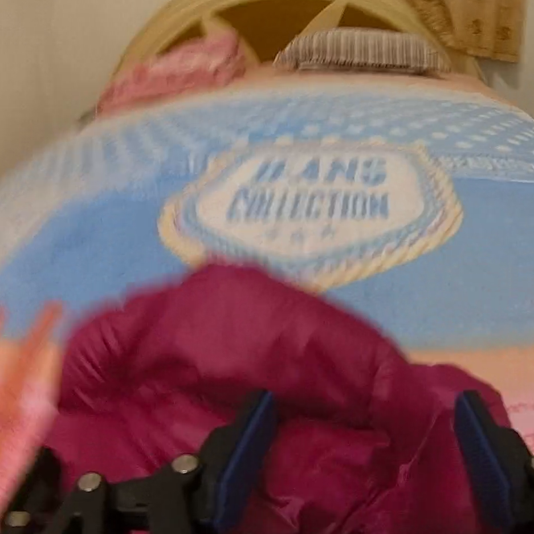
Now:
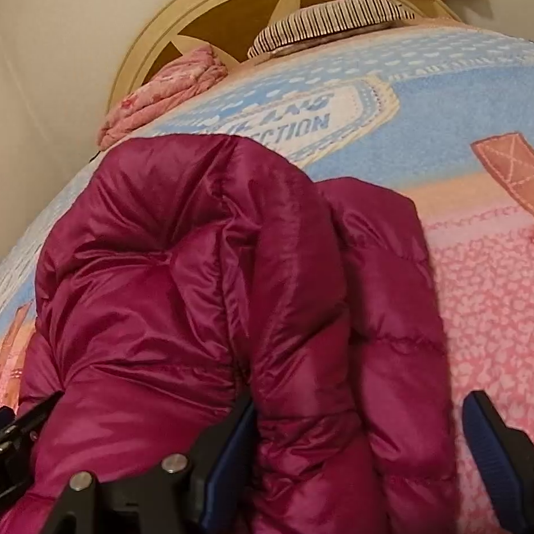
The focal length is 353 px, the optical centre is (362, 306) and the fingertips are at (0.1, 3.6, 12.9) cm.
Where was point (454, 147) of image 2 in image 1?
[524, 301]
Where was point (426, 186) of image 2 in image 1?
[504, 352]
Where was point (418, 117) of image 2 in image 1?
[484, 240]
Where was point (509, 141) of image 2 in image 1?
out of view
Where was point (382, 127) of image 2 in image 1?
[449, 243]
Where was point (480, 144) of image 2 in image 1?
out of view
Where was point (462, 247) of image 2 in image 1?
out of view
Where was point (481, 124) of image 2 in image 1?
out of view
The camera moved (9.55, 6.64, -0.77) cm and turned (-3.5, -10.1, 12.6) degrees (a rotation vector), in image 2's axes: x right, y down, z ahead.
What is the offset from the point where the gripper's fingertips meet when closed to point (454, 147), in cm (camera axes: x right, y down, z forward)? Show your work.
In image 1: (524, 301)
Lens distortion: noticeable, but triangulation still works here
With the camera's turn undone = (524, 301) rotated by (3.5, 10.1, -12.6) degrees = (599, 231)
Shift in x = 599 − 454 = 145 px
Pixels from centre = 599 − 362 = 237 px
Depth = (focal length × move right − pixels from centre × move ahead) / shift = (353 × 9.55 − 237 × (-0.77)) / 145 = (3371.15 − (-182.49)) / 145 = 3553.64 / 145 = 24.5 cm
Right of the camera ≈ 7.1 cm
Down from the camera ≈ -12.2 cm
Offset = (right, down, depth) − fingertips = (7.1, -12.2, 24.5) − (0.1, 3.6, 12.9) = (7.0, -15.8, 11.6) cm
Between the fingers? no
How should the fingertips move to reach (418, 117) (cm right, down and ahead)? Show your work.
In image 1: (484, 240)
Lens distortion: noticeable, but triangulation still works here
With the camera's turn undone = (484, 240) rotated by (3.5, 10.1, -12.6) degrees = (539, 177)
Shift in x = 539 − 418 = 121 px
Pixels from centre = 539 − 362 = 177 px
Depth = (focal length × move right − pixels from centre × move ahead) / shift = (353 × 9.55 − 177 × (-0.77)) / 121 = (3371.15 − (-136.29)) / 121 = 3507.44 / 121 = 29.0 cm
Right of the camera ≈ 5.2 cm
Down from the camera ≈ -17.6 cm
Offset = (right, down, depth) − fingertips = (5.2, -17.6, 29.0) − (0.1, 3.6, 12.9) = (5.1, -21.2, 16.1) cm
Between the fingers? no
